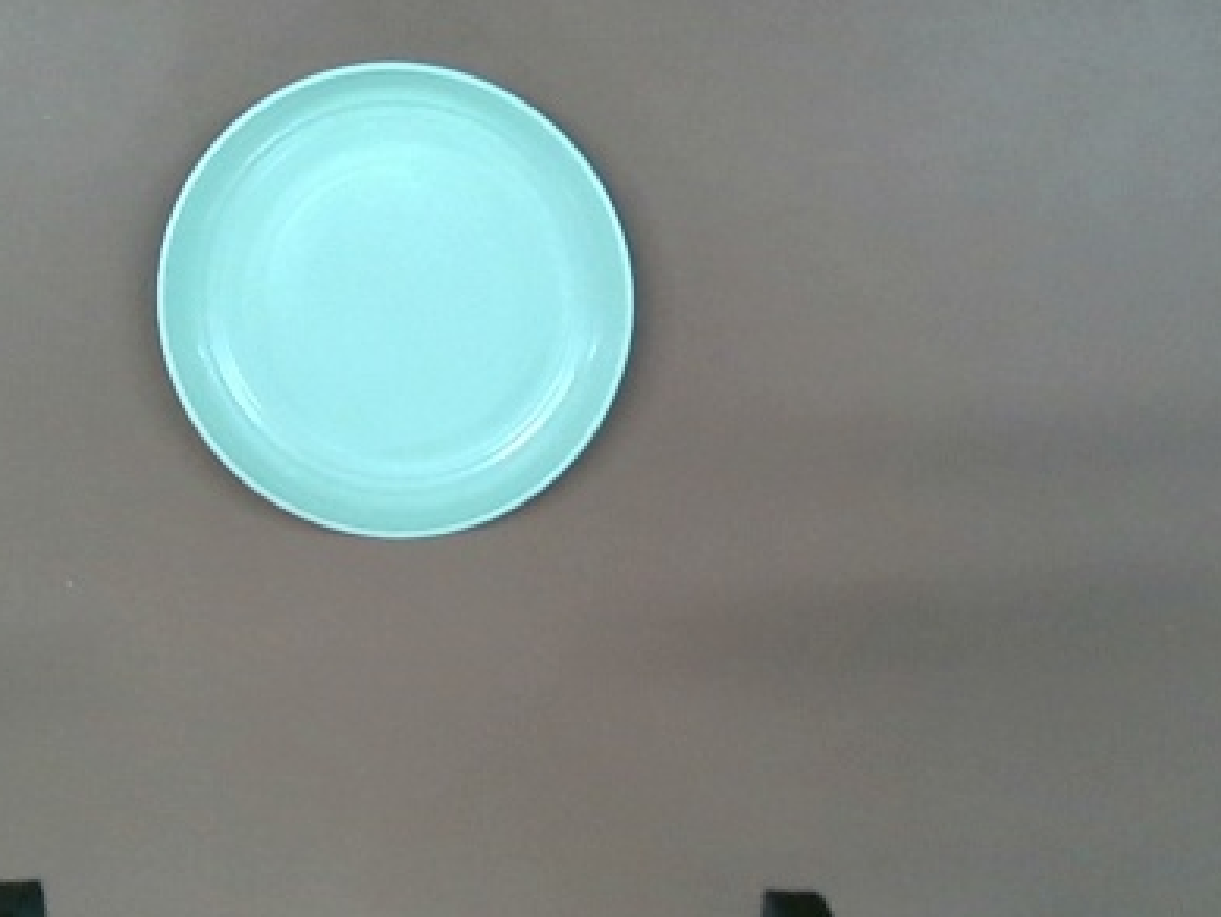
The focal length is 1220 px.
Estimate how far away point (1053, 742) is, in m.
0.585
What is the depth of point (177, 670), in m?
0.569
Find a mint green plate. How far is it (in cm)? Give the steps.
Location: (393, 265)
Edge pixels: (158, 299), (632, 299)
Size in pixels = 632 - 158 = 474 px
Physical size ≈ 19.9 cm
Depth = focal length * physical size / size in pixels = 1220 * 19.9 / 474 = 51.2 cm
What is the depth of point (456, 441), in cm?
54.1
